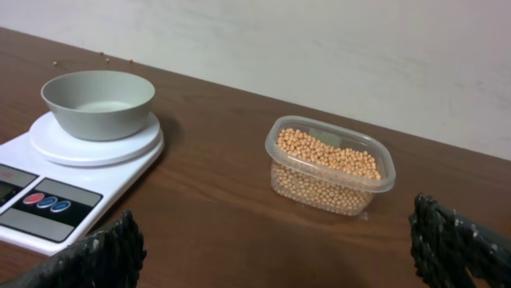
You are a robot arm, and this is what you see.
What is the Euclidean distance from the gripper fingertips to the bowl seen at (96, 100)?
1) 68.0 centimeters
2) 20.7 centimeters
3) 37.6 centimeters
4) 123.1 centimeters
3
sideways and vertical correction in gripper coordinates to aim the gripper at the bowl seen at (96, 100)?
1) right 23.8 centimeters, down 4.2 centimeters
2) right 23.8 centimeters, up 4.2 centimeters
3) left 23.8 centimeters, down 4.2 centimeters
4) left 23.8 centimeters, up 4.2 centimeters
3
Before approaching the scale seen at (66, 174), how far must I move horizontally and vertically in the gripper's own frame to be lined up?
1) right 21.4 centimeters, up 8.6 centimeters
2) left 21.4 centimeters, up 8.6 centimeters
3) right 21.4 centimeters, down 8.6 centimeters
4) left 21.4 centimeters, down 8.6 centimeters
4
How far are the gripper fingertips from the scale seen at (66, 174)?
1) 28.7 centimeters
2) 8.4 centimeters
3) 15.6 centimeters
1
